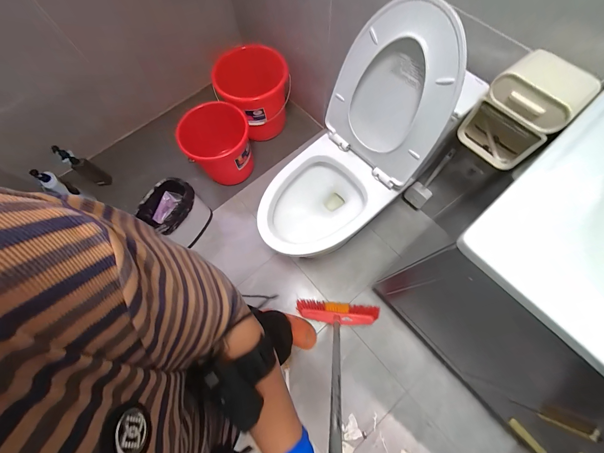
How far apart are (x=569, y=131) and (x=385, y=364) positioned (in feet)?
3.230

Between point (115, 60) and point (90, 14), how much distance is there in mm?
239

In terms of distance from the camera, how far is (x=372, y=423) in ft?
3.292

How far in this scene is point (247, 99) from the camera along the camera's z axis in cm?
115.9

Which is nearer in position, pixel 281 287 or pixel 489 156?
pixel 489 156

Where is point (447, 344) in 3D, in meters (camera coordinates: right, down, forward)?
(0.547, 0.446, 0.957)

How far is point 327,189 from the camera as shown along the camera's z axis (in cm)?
109.9

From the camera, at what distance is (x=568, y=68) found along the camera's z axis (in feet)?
1.765

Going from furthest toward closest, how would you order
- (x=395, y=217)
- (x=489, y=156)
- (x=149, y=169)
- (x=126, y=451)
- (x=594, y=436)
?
(x=149, y=169)
(x=395, y=217)
(x=489, y=156)
(x=594, y=436)
(x=126, y=451)

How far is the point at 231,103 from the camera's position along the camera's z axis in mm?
1193

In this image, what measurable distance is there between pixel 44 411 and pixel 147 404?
0.216 ft

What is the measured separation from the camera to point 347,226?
0.876m

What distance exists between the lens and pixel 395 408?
101.6 cm

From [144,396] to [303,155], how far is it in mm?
893

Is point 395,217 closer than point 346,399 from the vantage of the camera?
No

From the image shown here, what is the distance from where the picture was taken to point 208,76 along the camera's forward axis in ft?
4.825

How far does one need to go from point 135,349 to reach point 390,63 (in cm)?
79.8

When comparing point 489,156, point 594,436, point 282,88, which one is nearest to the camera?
point 594,436

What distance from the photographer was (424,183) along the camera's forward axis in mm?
1108

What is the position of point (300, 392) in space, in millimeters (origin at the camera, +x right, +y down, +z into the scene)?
(-5, 688, 1054)

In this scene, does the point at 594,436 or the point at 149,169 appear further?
the point at 149,169

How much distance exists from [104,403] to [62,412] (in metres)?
0.022

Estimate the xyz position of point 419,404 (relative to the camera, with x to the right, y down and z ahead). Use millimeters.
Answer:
(462, 702, 1005)
